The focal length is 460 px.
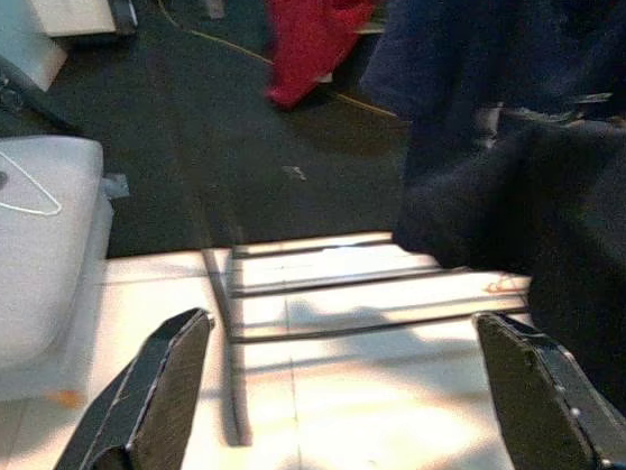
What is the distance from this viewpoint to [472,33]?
0.530 m

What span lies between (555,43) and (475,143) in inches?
6.11

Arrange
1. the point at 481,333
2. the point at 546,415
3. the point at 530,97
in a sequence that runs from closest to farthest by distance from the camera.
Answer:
the point at 546,415
the point at 481,333
the point at 530,97

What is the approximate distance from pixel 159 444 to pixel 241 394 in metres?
0.830

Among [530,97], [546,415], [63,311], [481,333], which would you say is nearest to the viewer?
[546,415]

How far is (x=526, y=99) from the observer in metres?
0.536

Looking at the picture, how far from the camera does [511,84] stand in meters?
0.545

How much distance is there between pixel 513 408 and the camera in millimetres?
92

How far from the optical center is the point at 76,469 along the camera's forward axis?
0.209 feet

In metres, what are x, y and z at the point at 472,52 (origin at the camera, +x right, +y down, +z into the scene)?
(0.189, -0.217, 0.539)

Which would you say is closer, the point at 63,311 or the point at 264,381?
the point at 63,311

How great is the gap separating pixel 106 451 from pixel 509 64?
58.5 cm

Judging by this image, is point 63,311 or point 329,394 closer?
point 63,311

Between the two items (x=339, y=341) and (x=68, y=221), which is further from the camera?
(x=339, y=341)

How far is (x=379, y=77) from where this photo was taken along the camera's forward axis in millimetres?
609

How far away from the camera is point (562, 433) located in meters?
0.075

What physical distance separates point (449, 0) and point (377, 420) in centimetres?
73.7

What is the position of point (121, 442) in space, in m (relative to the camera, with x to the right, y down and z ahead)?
(-0.029, 0.031, 0.067)

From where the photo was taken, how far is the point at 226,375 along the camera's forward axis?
3.205 feet

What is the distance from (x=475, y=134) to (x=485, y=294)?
0.608 m

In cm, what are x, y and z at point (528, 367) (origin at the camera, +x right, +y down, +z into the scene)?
(4.1, 2.5, 8.7)

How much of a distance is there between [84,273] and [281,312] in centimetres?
44.1

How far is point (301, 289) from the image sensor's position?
995mm
